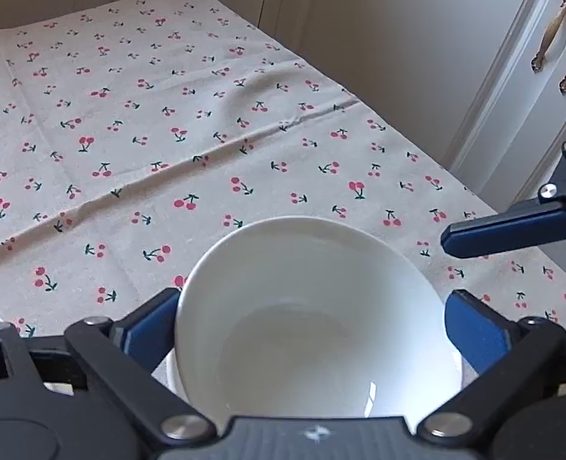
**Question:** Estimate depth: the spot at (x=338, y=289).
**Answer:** Approximately 19.5 cm

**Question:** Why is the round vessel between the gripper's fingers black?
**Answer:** It is not black; it is white.

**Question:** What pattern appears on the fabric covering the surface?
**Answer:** The fabric has a repeating print of small red cherries with green stems and leaves.

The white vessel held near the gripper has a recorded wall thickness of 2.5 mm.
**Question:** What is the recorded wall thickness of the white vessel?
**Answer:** 2.5 mm

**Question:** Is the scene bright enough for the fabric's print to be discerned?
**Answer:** Yes, the lighting is sufficient for the print to be seen clearly.

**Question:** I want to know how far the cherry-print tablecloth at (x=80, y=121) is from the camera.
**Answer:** Approximately 32.8 cm

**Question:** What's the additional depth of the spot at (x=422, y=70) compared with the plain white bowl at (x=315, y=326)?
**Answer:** Approximately 54.4 cm

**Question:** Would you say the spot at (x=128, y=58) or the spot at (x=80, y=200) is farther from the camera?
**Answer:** The spot at (x=128, y=58)

